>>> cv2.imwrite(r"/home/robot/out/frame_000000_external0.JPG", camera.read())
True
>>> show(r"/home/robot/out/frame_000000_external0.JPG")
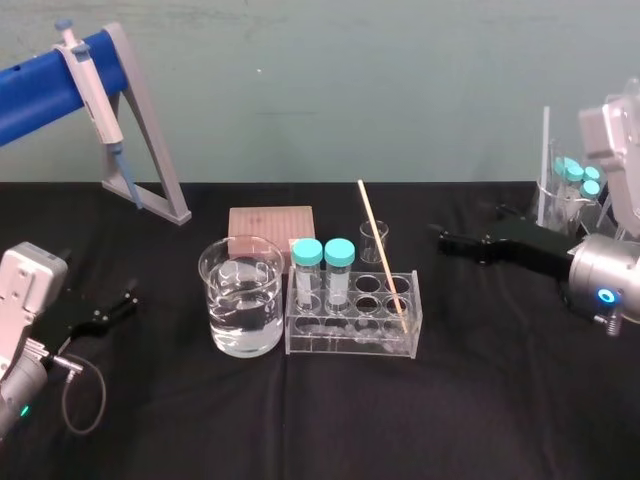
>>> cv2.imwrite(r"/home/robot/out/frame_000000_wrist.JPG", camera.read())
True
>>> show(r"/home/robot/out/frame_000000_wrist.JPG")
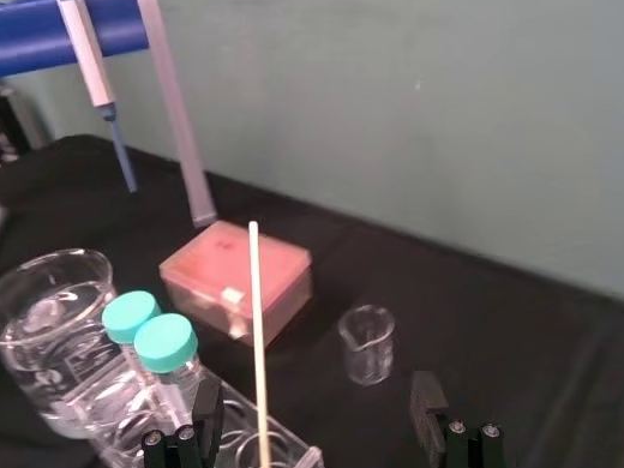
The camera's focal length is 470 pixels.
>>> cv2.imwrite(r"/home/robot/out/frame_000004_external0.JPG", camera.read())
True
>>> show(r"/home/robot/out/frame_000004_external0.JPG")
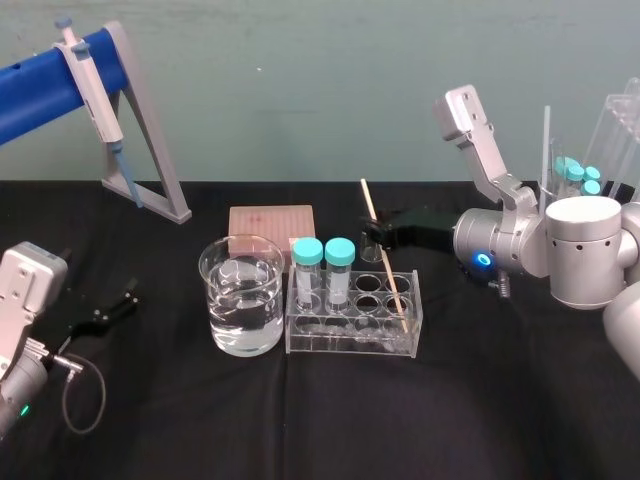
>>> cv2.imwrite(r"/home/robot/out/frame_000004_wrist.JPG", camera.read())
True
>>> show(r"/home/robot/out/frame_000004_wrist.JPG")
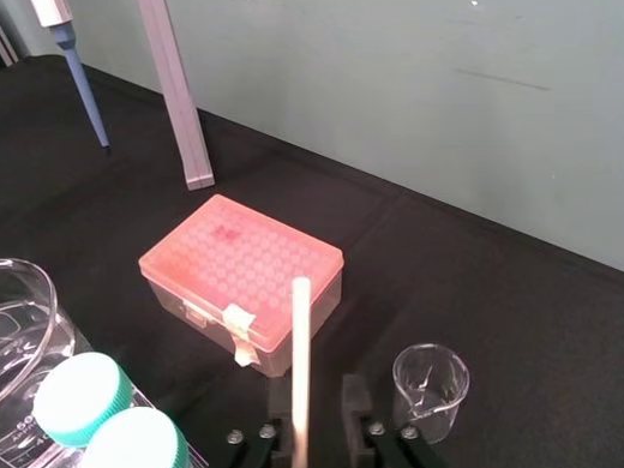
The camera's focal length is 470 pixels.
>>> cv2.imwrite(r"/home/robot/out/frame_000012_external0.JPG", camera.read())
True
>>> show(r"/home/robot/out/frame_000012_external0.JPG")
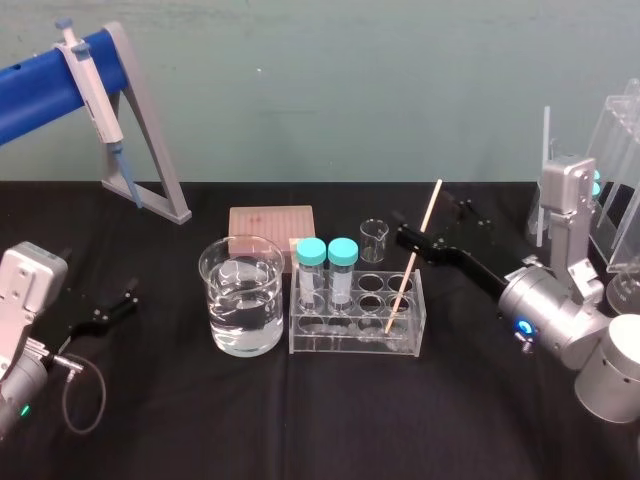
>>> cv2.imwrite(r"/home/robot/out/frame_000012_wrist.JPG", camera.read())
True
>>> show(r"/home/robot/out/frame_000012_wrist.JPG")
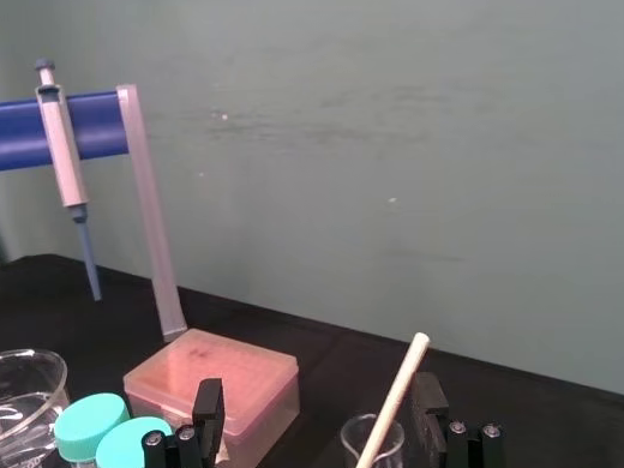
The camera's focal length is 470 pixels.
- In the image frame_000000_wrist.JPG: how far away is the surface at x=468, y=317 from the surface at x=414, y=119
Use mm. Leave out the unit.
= 428
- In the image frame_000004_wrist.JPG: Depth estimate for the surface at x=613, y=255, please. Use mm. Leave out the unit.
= 670
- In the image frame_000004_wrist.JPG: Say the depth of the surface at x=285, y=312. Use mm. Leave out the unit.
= 282
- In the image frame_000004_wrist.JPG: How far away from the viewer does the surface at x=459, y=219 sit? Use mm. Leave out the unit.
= 402
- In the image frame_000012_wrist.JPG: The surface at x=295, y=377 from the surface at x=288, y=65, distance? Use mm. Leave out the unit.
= 542
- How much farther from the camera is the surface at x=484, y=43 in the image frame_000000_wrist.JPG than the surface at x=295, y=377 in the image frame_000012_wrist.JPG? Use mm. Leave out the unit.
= 262
